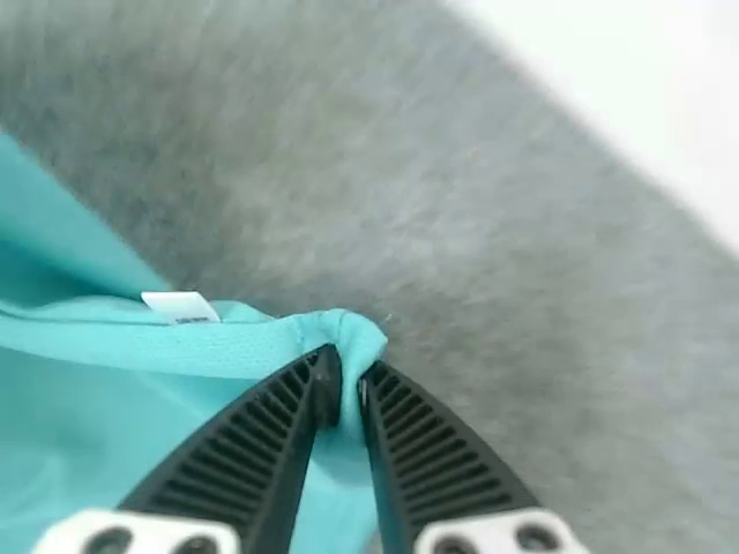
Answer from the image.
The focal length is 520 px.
How far is the surface at (x=174, y=36) from where the picture was taken?
1) 0.147 m
2) 0.255 m
3) 0.049 m
4) 0.085 m
2) 0.255 m
Estimate how far from the lens the surface at (x=402, y=412) is.
1) 0.071 m
2) 0.173 m
3) 0.045 m
4) 0.110 m
4) 0.110 m
distance the surface at (x=402, y=412) and the surface at (x=629, y=427)
1) 0.699 m
2) 0.394 m
3) 1.240 m
4) 0.222 m
4) 0.222 m
